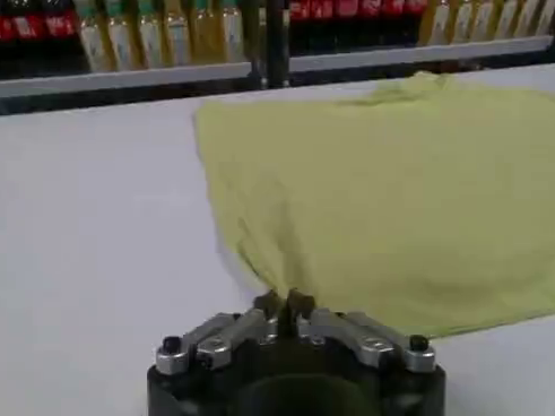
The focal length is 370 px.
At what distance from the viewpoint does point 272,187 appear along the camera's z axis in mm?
348

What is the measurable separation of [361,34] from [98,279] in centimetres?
110.2

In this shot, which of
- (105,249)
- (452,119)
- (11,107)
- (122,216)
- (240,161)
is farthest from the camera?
(11,107)

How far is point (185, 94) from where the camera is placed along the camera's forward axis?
117.4cm

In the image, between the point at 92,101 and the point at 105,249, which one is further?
the point at 92,101

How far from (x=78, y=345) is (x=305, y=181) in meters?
0.233

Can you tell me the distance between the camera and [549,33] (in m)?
1.253

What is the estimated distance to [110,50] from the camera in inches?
37.88

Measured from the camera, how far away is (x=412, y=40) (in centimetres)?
117.2

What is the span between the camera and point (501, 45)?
1202mm

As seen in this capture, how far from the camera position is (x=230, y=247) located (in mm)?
277

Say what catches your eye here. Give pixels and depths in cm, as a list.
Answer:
- T-shirt [430,192]: 34.3 cm

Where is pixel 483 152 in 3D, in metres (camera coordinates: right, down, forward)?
(0.223, -0.061, 0.413)

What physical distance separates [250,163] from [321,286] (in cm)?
18.3

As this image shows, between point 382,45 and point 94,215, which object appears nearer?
point 94,215

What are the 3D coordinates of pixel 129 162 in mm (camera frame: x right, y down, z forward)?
(-159, -49, 393)

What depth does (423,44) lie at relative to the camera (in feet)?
3.867

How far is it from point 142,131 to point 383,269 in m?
0.347
